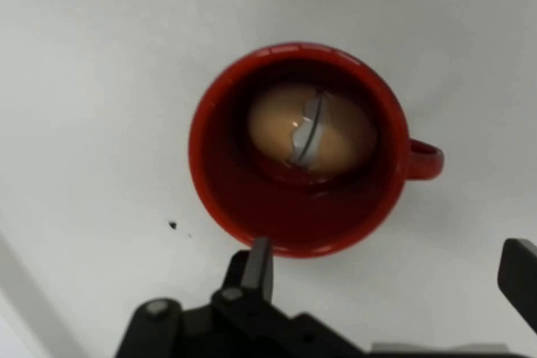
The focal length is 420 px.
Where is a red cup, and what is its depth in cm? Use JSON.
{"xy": [319, 216], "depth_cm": 21.3}
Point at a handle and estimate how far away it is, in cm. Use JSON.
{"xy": [426, 156], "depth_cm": 19.3}
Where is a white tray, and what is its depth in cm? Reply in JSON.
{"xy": [529, 79], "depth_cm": 23.4}
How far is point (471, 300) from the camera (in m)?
0.289
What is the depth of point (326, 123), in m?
0.213
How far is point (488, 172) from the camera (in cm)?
25.4
